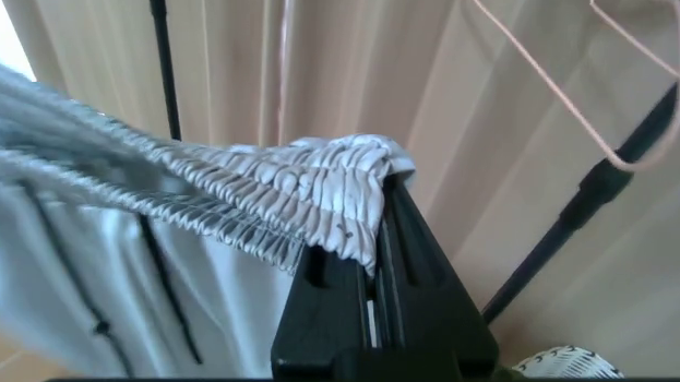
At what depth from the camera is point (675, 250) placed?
1.884ft

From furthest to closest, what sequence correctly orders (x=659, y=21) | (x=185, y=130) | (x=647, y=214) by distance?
(x=185, y=130) → (x=647, y=214) → (x=659, y=21)

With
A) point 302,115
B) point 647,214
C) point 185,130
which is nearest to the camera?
point 647,214

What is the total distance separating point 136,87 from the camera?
3.137 feet

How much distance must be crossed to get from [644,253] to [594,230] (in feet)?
0.280

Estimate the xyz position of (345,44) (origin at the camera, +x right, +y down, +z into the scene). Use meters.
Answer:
(0.009, -0.262, 0.631)

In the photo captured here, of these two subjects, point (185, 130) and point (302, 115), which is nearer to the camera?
point (302, 115)

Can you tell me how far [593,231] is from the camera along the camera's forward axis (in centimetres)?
61.6

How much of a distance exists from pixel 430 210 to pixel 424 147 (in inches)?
5.77

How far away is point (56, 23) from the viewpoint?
94.8 centimetres

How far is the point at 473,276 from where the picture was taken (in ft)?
2.670

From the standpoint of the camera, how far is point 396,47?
0.584 meters

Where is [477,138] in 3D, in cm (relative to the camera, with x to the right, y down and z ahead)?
(24.0, -9.2, 62.1)

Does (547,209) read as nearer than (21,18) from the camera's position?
Yes

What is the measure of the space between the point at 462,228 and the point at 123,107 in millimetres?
971

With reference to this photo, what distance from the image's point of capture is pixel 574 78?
0.496m

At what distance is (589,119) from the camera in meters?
0.520

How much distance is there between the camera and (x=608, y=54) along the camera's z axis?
463mm

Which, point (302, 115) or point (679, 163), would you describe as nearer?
point (679, 163)

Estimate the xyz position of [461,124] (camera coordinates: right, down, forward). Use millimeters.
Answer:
(212, -116, 622)

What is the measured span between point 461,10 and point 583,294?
0.591 m

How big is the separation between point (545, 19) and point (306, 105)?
0.434 meters

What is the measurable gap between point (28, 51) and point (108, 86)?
0.314 meters
